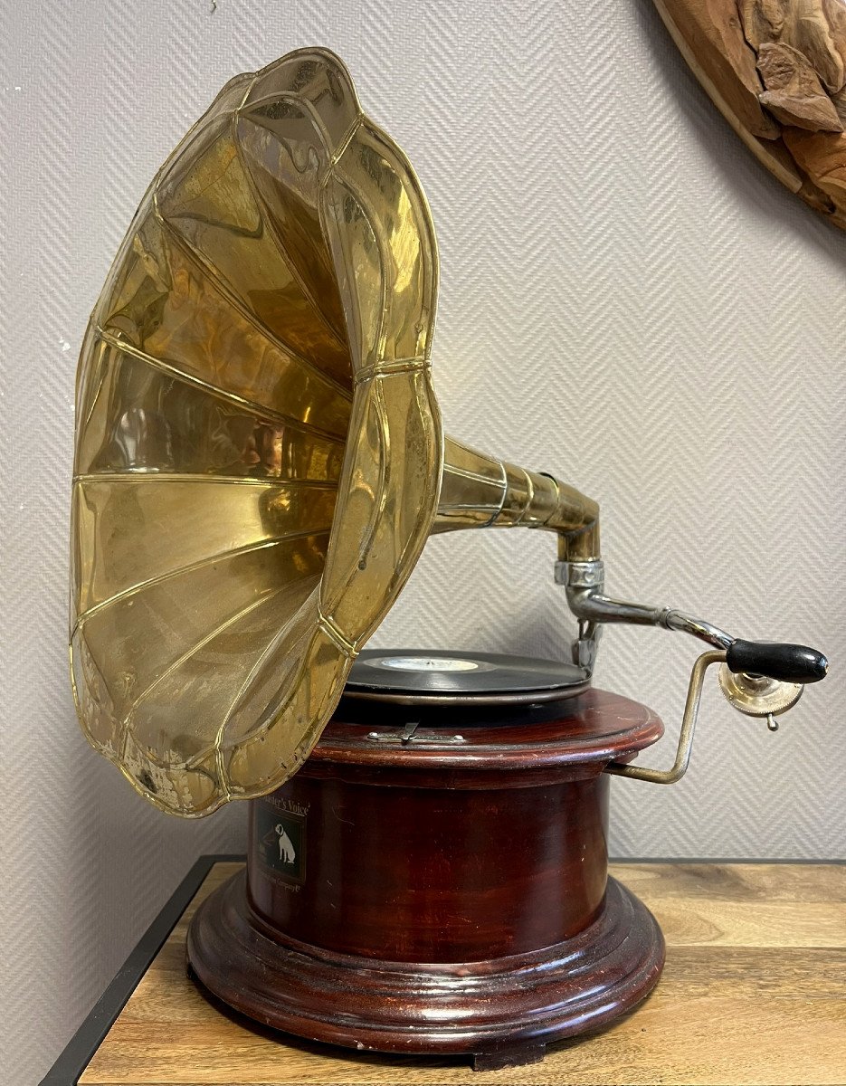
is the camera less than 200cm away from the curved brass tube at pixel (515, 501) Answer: Yep.
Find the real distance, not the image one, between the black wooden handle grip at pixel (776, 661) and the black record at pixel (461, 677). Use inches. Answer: About 8.9in.
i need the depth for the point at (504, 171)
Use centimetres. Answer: About 127.8cm.
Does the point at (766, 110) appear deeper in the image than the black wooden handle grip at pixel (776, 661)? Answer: Yep.
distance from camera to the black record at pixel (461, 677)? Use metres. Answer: About 0.999m.
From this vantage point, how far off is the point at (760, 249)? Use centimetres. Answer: About 129.7cm.
